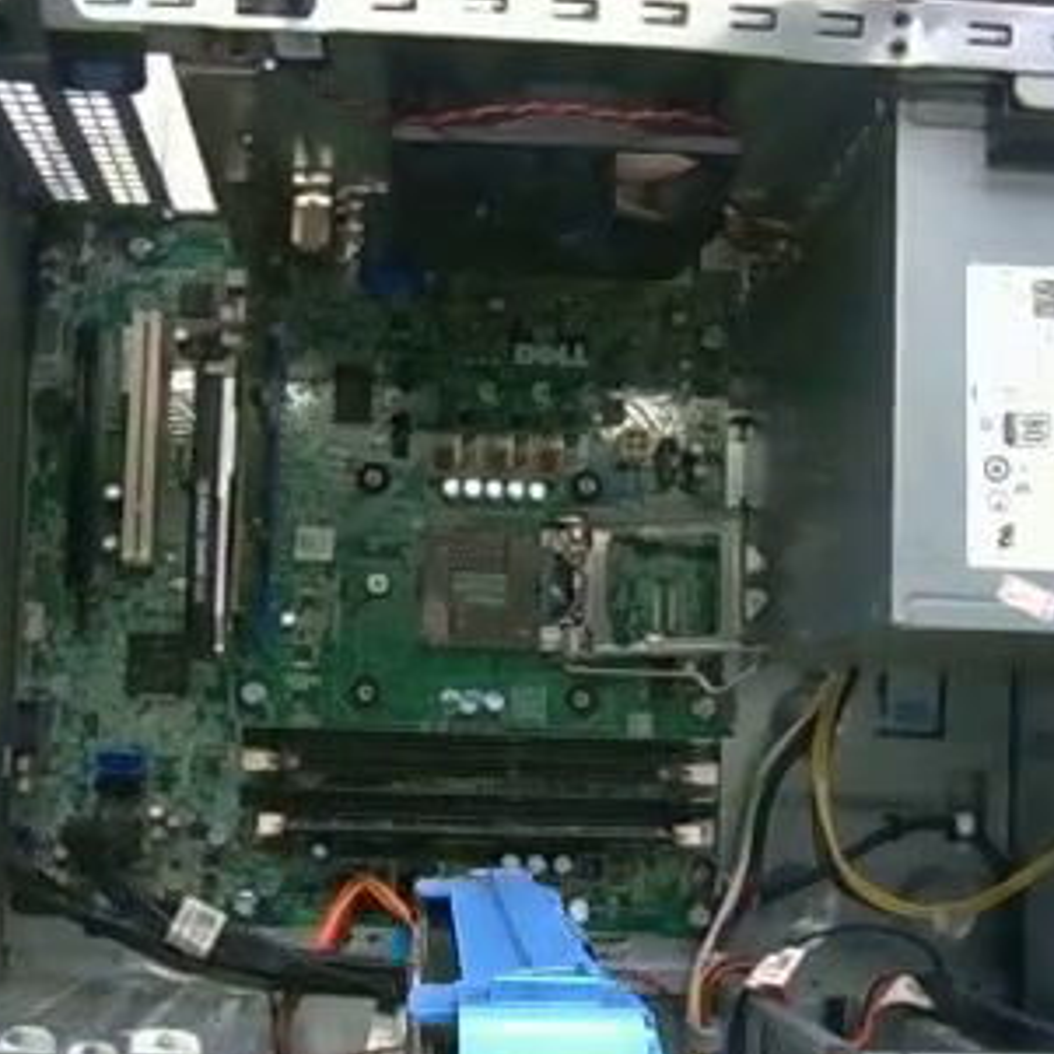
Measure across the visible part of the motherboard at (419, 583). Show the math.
Real size: about 24.6 cm
Opposite edges: (25, 560), (745, 603)
Apparent size = sqrt((745 - 25)^2 + (603 - 560)^2) = 721 px
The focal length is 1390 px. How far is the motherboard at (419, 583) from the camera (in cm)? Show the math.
Depth = focal length * real size / apparent size = 1390 * 24.6 / 721 = 47.4 cm
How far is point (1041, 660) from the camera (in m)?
0.418
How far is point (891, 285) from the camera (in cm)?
35.6
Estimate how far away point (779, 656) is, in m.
0.459
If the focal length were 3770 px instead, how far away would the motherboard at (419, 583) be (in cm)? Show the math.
Depth = focal length * real size / apparent size = 3770 * 24.6 / 721 = 128.6 cm
